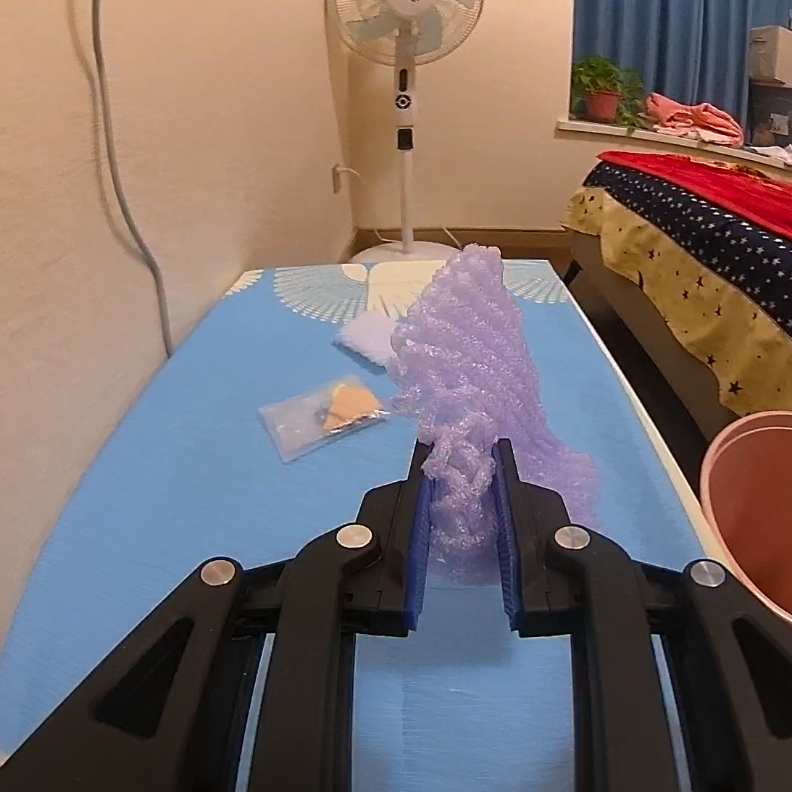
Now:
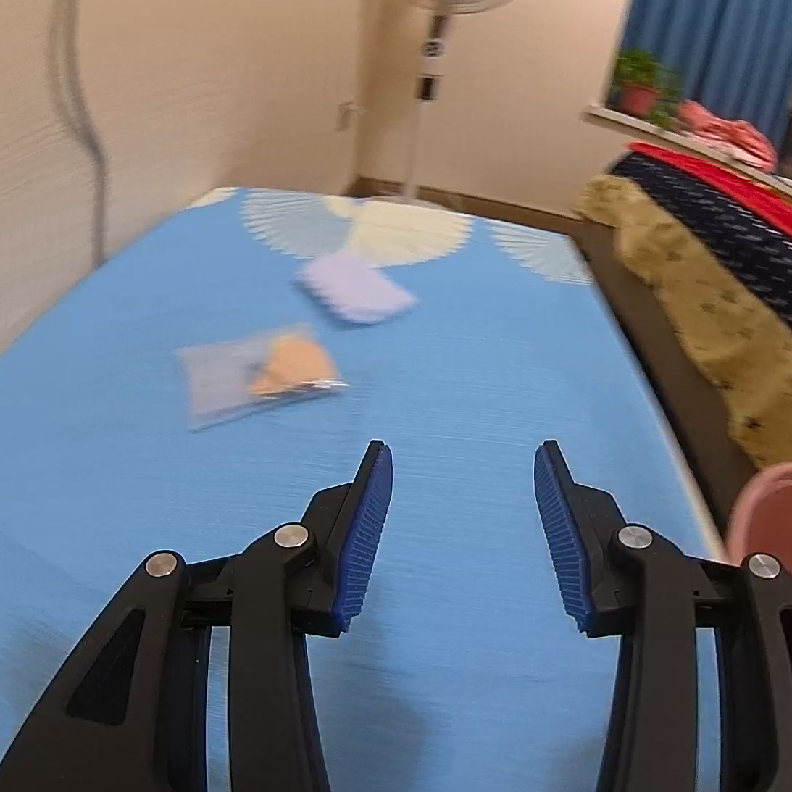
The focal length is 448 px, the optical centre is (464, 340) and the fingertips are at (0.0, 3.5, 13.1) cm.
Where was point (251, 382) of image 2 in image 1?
[321, 422]
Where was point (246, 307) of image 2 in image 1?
[303, 368]
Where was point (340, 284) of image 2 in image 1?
[372, 338]
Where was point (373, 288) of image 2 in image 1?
[398, 336]
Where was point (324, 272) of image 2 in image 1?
[358, 330]
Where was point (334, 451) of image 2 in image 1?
[392, 459]
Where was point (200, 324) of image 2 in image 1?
[270, 388]
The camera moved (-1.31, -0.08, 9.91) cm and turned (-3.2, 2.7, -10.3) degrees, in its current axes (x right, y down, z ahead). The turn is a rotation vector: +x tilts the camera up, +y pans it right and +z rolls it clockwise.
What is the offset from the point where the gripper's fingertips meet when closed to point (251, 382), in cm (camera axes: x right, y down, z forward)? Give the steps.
In image 1: (321, 422)
Lens distortion: too large to triangulate
Depth by eye ≈ 24.0 cm
Right of the camera ≈ -12.5 cm
Down from the camera ≈ 2.4 cm
Offset = (right, down, depth) - fingertips = (-12.5, 2.4, 24.0) - (0.0, 3.5, 13.1) = (-12.5, -1.1, 10.9) cm
Is that point where the fingertips would close? no
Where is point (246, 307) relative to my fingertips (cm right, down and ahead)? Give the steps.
In image 1: (303, 368)
Lens distortion: too large to triangulate
Depth by eye ≈ 30.5 cm
Right of the camera ≈ -16.3 cm
Down from the camera ≈ -2.5 cm
Offset = (right, down, depth) - fingertips = (-16.3, -2.5, 30.5) - (0.0, 3.5, 13.1) = (-16.3, -6.0, 17.4) cm
Is that point where the fingertips would close? no
